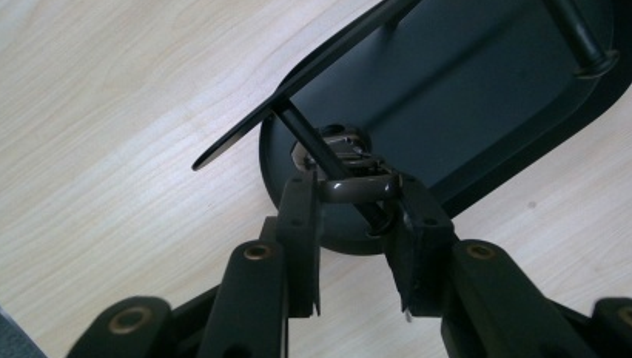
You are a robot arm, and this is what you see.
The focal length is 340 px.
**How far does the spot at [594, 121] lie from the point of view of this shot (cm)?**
26.1 cm or so.

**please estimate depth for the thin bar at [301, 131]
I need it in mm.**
Around 107 mm.

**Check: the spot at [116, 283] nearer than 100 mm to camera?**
No

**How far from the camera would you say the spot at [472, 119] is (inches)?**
Around 10.2 in.

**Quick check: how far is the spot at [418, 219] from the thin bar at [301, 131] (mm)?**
About 47 mm apart.

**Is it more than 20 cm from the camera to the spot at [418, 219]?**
No

